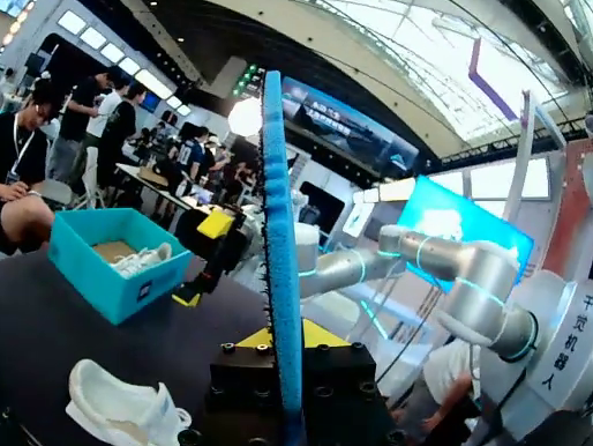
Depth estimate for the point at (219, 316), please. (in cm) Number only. 72.0
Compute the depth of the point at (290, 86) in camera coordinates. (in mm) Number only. 6276
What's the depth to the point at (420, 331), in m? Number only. 2.224
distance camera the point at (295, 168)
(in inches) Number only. 271.2
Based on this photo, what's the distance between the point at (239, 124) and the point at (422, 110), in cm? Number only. 426.6
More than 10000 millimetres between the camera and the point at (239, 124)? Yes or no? No
